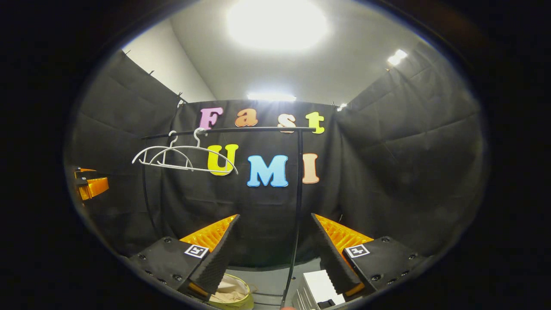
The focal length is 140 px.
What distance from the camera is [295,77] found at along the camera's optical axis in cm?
207.7

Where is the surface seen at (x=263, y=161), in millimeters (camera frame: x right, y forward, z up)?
(-111, 1122, -32)

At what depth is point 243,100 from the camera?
4.362 ft

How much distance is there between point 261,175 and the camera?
3.548 feet

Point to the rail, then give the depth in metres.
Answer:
(258, 128), 0.485 metres

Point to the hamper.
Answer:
(246,287)

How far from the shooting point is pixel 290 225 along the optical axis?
989 mm

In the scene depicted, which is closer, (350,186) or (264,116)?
(350,186)

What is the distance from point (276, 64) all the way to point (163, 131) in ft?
6.495

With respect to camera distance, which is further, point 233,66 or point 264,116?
point 233,66

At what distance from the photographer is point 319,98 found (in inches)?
102.62

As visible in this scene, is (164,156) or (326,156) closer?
(164,156)

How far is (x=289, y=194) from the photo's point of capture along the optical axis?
1.057 m

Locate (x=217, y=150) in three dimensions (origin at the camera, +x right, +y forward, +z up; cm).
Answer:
(-50.9, 111.0, 7.5)

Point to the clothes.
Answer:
(230, 296)

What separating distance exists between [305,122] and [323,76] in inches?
60.51

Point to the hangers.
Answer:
(185, 159)

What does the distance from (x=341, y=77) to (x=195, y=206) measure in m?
2.957

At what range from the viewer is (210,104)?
4.177ft

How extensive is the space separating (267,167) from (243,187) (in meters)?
0.266

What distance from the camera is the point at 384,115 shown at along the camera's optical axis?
0.584 metres
